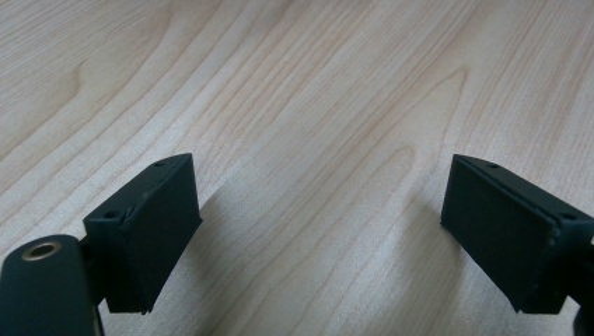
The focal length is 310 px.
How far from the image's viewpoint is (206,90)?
0.411 ft

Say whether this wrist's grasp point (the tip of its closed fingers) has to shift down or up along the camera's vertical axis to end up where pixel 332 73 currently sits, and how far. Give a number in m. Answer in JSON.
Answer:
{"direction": "up", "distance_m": 0.048}

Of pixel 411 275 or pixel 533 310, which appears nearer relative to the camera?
pixel 533 310

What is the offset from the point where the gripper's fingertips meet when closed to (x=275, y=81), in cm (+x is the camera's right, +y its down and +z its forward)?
(-1.9, -4.4, 1.4)

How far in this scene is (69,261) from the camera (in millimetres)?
52

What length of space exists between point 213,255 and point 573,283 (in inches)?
3.56

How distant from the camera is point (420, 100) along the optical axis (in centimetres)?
12.4

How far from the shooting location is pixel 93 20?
0.468 ft

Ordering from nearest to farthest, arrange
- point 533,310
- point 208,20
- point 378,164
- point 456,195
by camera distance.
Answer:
point 533,310 < point 456,195 < point 378,164 < point 208,20

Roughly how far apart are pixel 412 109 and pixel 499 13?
0.261ft

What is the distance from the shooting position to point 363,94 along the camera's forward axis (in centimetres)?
12.5

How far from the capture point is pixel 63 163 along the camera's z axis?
0.110 m

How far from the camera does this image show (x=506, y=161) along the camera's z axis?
0.368 feet

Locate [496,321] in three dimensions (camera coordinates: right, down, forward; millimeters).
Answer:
(59, 45, 89)

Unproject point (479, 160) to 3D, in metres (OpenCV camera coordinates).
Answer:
(0.052, -0.002, 0.086)

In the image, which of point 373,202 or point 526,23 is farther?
point 526,23

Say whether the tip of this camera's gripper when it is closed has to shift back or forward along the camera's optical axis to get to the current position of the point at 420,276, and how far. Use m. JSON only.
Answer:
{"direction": "back", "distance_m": 0.019}

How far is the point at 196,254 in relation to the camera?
97 millimetres

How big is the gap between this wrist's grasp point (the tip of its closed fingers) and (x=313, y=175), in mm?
8

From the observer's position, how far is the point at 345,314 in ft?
0.294

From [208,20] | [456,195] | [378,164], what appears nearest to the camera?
[456,195]

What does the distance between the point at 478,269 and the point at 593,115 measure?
0.279 ft

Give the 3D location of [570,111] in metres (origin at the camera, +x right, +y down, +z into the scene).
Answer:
(0.111, -0.023, 0.122)

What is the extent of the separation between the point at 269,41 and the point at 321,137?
55 mm

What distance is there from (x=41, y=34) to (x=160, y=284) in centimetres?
14.3

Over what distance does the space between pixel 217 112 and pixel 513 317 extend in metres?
0.120
